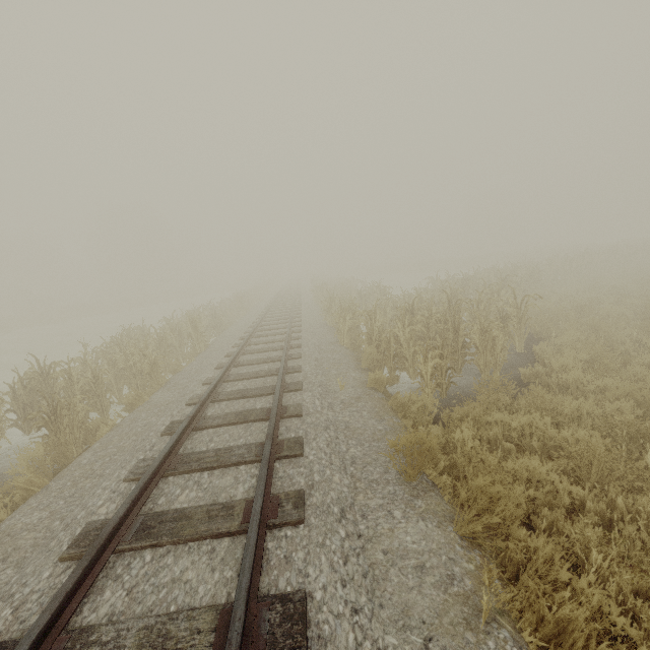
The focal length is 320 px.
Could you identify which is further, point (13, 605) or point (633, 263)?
point (633, 263)

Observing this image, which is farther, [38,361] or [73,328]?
[73,328]

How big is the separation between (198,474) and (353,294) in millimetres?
16563

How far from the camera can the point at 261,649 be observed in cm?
229

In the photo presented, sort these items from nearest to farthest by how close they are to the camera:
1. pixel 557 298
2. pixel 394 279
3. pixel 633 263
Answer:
1. pixel 557 298
2. pixel 633 263
3. pixel 394 279

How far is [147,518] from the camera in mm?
3686

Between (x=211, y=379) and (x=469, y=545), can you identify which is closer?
(x=469, y=545)

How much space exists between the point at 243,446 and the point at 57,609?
257 centimetres

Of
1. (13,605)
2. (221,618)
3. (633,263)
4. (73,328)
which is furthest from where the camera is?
(73,328)

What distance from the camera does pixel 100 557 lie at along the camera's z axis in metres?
3.18

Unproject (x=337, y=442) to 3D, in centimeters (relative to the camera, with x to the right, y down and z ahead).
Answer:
(20, 185, 514)

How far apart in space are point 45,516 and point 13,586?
4.16 feet

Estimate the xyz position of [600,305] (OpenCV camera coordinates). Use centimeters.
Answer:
(1100, -79, 1297)

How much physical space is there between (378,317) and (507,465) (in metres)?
6.38

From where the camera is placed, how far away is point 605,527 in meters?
3.72

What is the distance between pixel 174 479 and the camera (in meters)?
4.43
